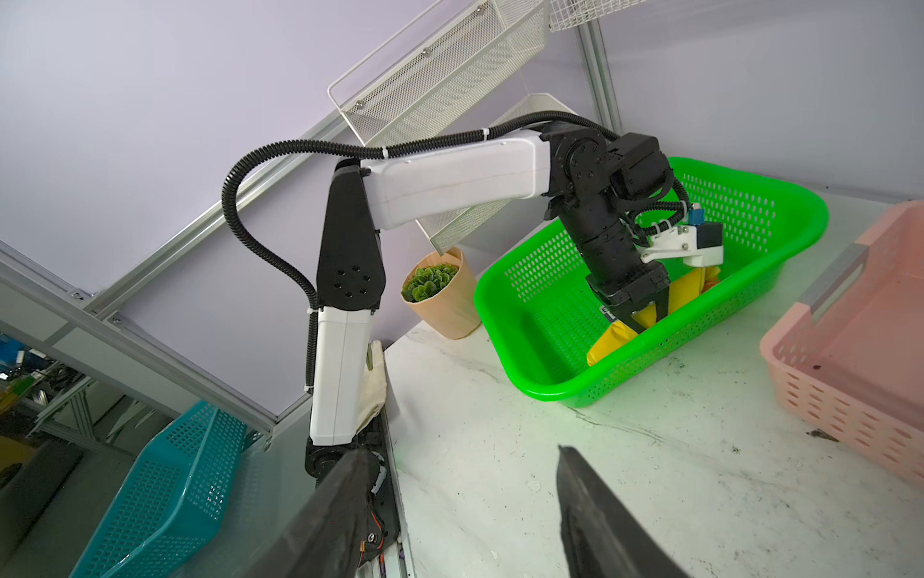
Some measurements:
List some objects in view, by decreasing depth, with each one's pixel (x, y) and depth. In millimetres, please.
- teal plastic basket: [172, 501]; 734 mm
- potted green plant: [440, 289]; 589 mm
- green plastic basket: [536, 305]; 569 mm
- white wire basket: [433, 70]; 563 mm

